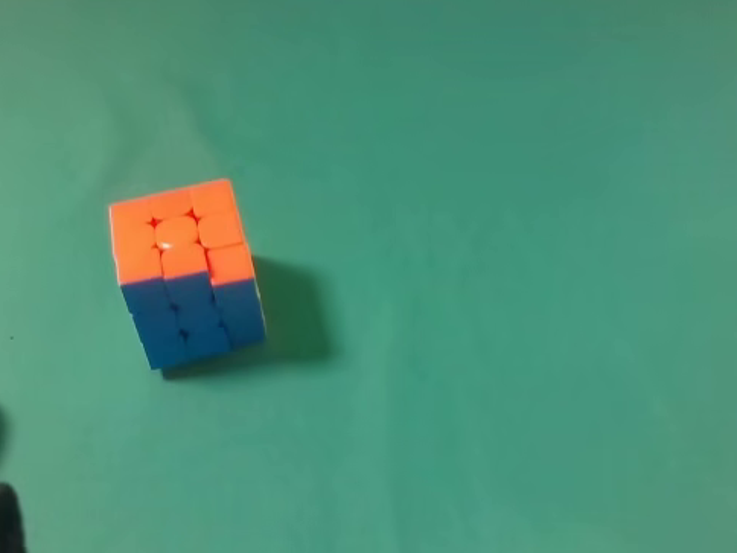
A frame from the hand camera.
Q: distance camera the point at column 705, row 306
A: about 18.2 in
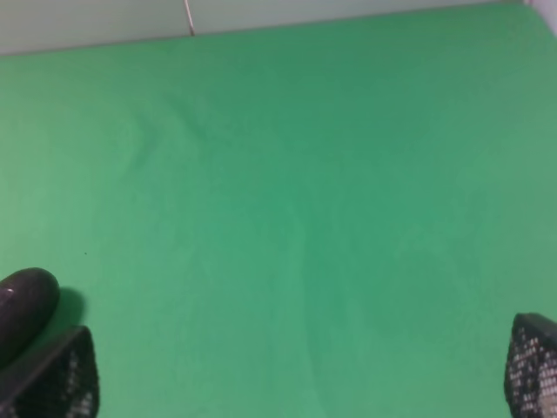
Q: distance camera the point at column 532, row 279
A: about 16.5 in
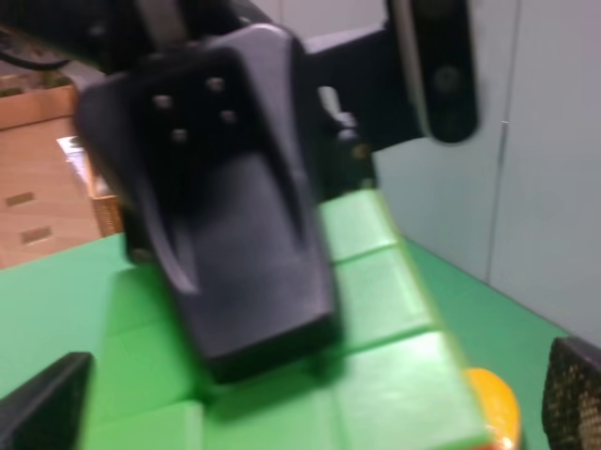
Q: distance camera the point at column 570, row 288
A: about 20.1 in
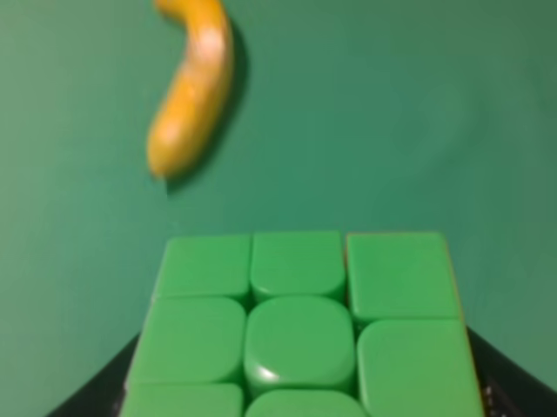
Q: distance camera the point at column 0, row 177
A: about 13.1 in
